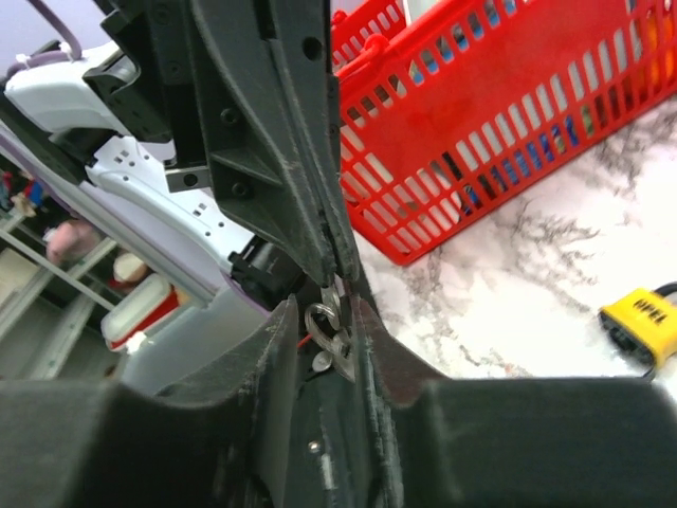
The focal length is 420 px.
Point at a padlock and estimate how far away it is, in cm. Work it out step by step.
Position in the image: (640, 323)
Opposite edges: (637, 289), (637, 361)
Size in pixels = 361 − 289 = 72 px
True size ≈ 5.1 cm
Distance = focal length × true size / size in pixels = 420 × 5.1 / 72 = 29.8 cm
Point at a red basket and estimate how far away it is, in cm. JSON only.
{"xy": [471, 101], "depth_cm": 39.3}
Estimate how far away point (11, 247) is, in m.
2.30
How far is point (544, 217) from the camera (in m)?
0.43
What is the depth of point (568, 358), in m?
0.32
